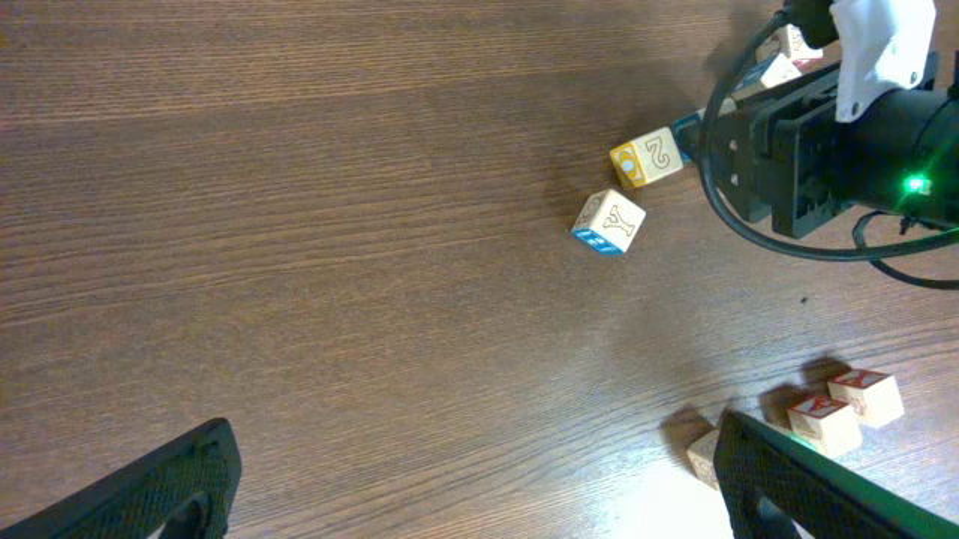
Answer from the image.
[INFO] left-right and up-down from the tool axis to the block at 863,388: right: 0.284m; down: 0.163m
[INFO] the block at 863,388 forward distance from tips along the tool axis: 0.211m
